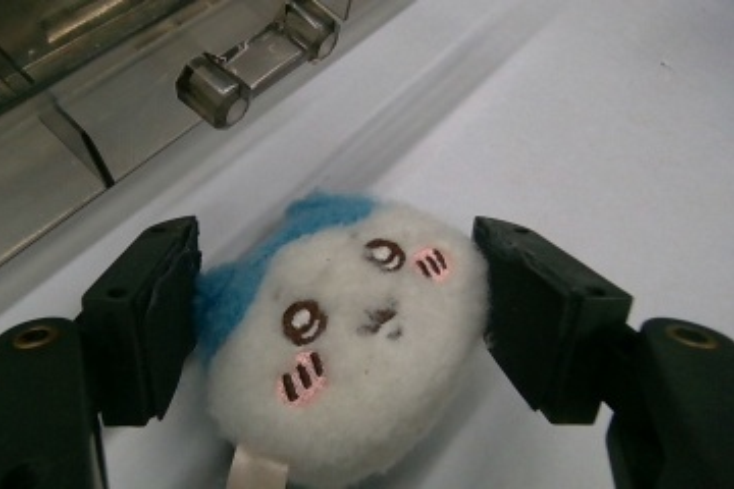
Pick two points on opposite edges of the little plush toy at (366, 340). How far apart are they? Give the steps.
Real size ≈ 5.2 cm
Edge pixels: (198, 340), (478, 340)
Size in pixels = 478 − 198 = 280 px
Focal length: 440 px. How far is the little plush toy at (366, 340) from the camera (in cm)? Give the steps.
Depth = focal length × real size ÷ size in pixels = 440 × 5.2 ÷ 280 = 8.2 cm
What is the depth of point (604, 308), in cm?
6.7
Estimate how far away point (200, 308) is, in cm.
8.7
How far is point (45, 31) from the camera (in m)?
0.144
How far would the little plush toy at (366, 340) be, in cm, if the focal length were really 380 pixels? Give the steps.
Depth = focal length × real size ÷ size in pixels = 380 × 5.2 ÷ 280 = 7.1 cm
